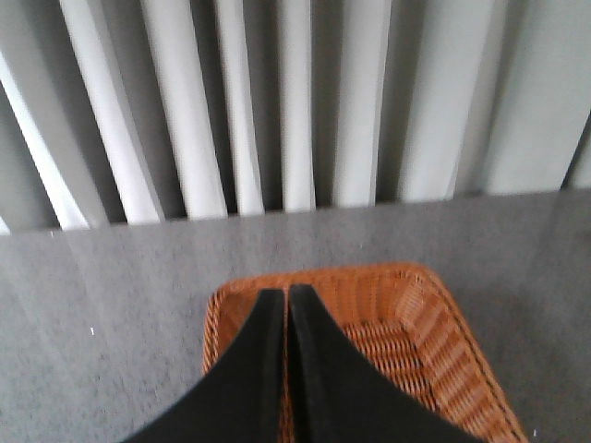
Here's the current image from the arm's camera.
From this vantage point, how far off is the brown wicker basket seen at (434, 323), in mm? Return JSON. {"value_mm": 462}
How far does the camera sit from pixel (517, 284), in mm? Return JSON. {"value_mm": 570}
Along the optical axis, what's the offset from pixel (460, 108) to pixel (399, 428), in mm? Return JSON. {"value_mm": -557}
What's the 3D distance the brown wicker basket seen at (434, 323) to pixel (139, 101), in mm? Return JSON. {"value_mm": 448}
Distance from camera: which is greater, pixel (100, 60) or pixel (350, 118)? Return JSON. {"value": "pixel (350, 118)"}
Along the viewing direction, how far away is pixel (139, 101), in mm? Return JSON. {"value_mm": 595}
